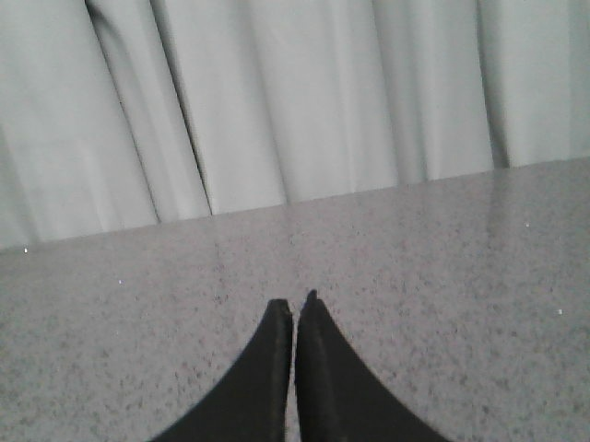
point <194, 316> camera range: 37.2 cm
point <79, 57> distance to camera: 55.7 cm
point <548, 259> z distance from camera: 37.6 cm
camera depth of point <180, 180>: 60.6 cm
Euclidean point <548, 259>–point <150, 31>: 48.7 cm
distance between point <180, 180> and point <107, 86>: 14.6 cm
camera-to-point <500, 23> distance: 59.0 cm
